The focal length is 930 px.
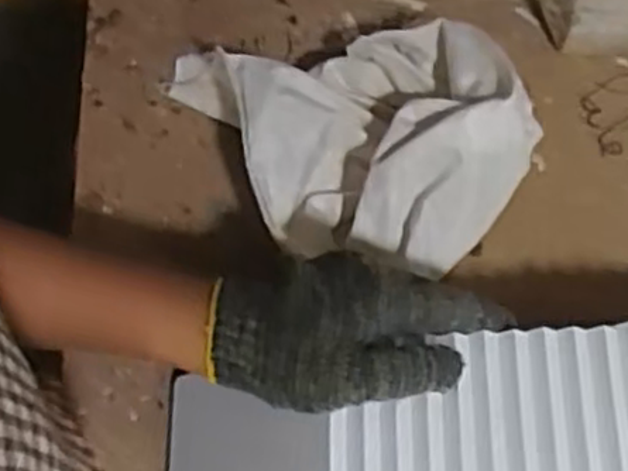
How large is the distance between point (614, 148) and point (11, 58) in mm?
1339

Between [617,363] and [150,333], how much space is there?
25.2 centimetres

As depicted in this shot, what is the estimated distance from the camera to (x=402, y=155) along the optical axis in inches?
22.90

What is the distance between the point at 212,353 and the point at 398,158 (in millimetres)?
181

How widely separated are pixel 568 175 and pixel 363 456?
280 millimetres

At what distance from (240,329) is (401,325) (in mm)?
83

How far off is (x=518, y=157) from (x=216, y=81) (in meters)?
0.220

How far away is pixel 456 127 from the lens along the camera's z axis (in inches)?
22.47

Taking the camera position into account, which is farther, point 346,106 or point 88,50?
point 88,50

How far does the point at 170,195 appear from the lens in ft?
2.122

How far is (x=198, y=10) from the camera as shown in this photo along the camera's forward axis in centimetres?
69.7

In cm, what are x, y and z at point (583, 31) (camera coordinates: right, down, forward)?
(19.6, -14.8, 65.7)

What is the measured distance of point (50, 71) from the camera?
5.620 feet

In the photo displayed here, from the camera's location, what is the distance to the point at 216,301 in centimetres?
49.3

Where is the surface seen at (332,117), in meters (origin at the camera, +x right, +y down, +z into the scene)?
(0.013, -0.078, 0.608)

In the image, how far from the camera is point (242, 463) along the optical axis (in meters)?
0.595

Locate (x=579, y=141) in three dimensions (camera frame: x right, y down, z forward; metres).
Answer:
(0.193, -0.068, 0.657)

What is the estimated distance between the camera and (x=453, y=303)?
0.489 m

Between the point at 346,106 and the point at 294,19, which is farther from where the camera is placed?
the point at 294,19

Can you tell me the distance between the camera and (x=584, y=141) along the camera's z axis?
0.658m
